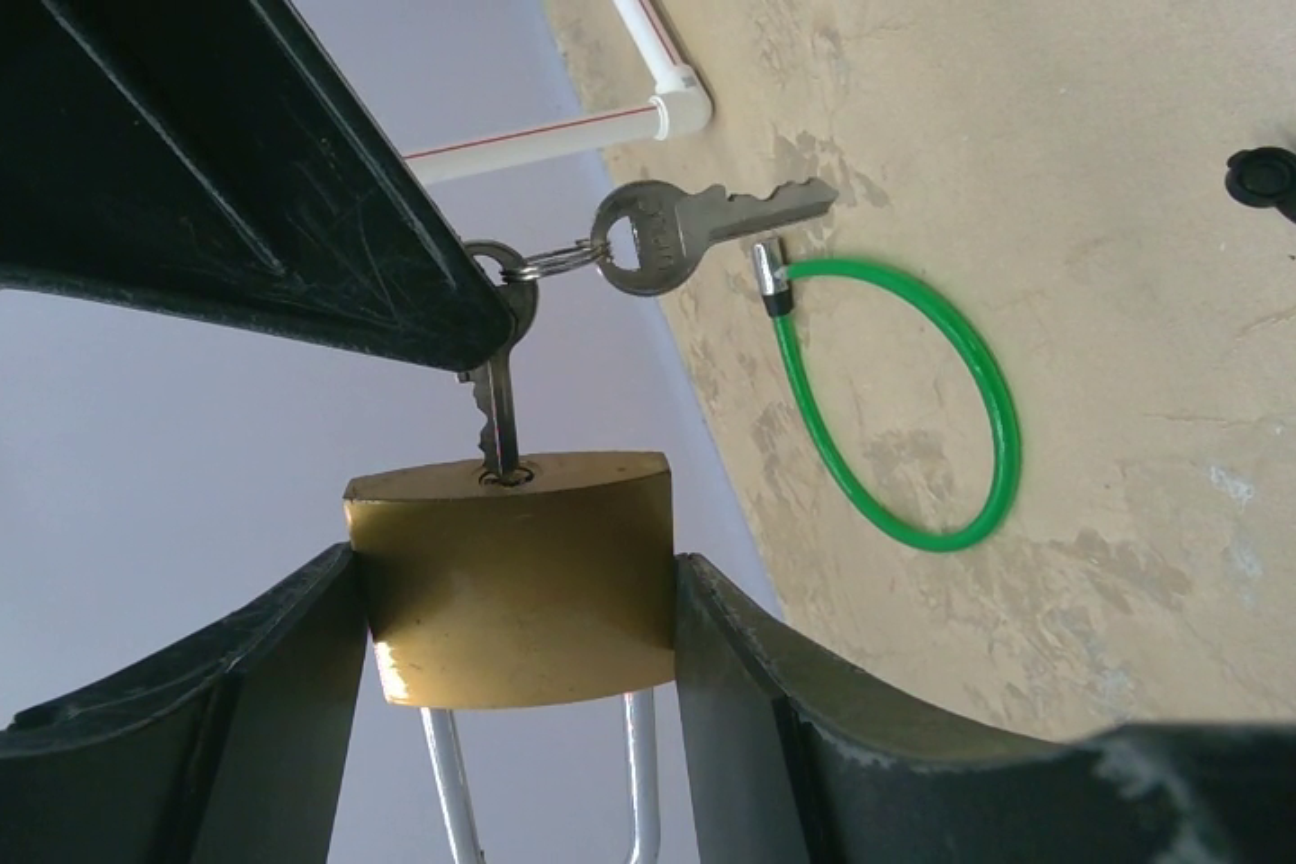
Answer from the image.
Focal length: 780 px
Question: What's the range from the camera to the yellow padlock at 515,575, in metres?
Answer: 0.127 metres

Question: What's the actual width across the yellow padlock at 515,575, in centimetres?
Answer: 5.3 centimetres

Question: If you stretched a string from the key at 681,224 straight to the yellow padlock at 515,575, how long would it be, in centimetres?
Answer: 6.5 centimetres

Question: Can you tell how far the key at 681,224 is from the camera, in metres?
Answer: 0.132 metres

